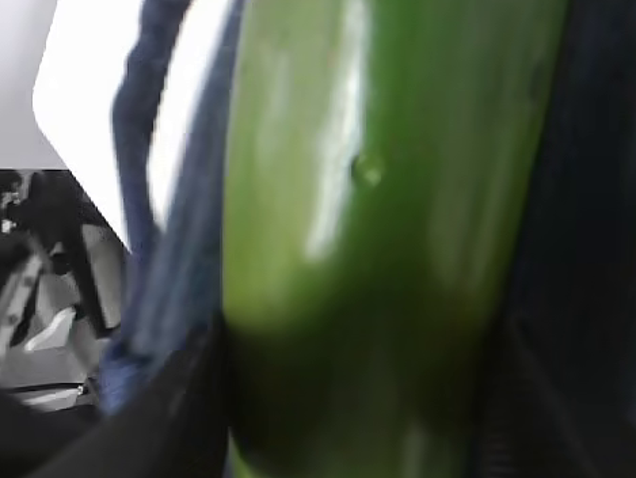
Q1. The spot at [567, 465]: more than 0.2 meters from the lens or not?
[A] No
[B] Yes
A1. A

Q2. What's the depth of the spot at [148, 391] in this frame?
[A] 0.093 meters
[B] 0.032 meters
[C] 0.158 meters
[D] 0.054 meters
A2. A

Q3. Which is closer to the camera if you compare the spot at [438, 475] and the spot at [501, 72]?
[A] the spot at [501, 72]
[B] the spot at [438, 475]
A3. A

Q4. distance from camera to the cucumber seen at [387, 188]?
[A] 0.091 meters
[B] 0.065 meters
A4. A

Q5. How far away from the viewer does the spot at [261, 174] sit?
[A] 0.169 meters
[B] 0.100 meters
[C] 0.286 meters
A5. B

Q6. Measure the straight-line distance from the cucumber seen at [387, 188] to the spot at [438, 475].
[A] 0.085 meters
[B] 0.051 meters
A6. B

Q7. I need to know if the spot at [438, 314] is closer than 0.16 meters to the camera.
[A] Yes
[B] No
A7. A

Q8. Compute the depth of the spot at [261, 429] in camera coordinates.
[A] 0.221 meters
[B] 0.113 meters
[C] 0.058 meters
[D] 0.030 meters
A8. B

